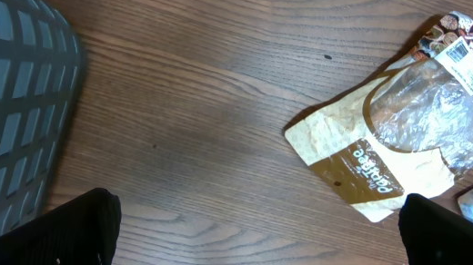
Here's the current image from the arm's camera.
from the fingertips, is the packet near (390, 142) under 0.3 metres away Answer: Yes
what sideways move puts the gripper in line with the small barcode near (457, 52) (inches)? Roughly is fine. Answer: Estimate: 8 inches to the right.
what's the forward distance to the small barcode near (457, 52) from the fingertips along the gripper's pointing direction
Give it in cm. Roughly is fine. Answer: The small barcode near (457, 52) is 21 centimetres ahead.
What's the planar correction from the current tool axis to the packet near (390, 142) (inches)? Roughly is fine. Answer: Move 5 inches to the right and 3 inches down.
